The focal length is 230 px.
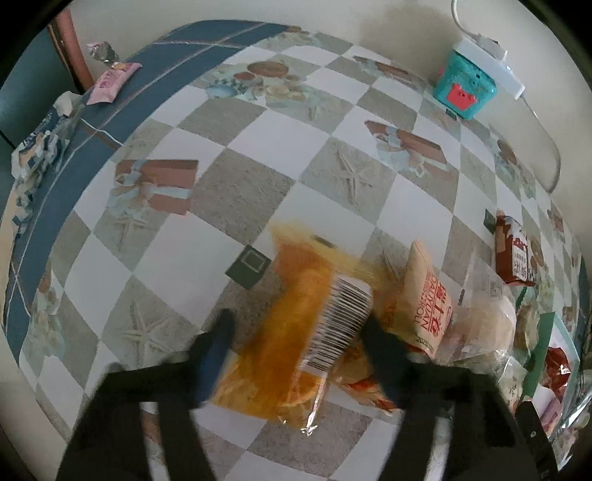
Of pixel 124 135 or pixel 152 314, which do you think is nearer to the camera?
pixel 152 314

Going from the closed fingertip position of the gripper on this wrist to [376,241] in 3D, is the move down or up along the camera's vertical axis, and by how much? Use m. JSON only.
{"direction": "up", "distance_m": 0.044}

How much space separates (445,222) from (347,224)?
0.314ft

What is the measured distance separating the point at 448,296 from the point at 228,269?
144 mm

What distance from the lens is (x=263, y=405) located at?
0.298 feet

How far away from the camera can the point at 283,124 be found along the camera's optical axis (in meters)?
0.18

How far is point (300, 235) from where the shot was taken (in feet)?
0.50

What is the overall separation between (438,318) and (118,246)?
0.738 ft

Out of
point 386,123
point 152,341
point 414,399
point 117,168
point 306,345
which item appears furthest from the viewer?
point 386,123

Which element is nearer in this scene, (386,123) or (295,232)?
(295,232)

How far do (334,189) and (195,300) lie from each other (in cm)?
12.5

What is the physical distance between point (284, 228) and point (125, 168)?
16.1 centimetres

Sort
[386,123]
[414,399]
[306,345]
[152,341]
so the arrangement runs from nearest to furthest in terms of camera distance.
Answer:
[414,399], [306,345], [152,341], [386,123]

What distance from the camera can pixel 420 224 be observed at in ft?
0.54

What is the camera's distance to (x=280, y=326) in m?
0.10

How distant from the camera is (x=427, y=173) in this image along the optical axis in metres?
0.18

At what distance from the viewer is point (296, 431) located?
0.12 meters

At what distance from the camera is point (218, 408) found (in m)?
0.12

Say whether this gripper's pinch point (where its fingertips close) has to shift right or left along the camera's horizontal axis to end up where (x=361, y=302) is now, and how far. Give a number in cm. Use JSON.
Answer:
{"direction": "right", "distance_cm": 3.1}

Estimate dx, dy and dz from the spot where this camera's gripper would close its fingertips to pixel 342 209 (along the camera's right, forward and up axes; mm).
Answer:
(34, 29, 67)

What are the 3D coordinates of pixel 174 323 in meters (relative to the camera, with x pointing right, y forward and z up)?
(-0.079, 0.128, -0.045)

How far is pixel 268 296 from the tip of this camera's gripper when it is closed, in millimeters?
20

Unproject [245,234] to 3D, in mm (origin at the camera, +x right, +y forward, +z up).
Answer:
(-33, 149, 14)

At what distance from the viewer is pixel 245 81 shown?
0.20m

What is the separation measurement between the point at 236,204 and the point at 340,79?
20.8 cm

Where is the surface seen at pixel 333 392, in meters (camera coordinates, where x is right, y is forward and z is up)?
(0.025, 0.126, -0.089)
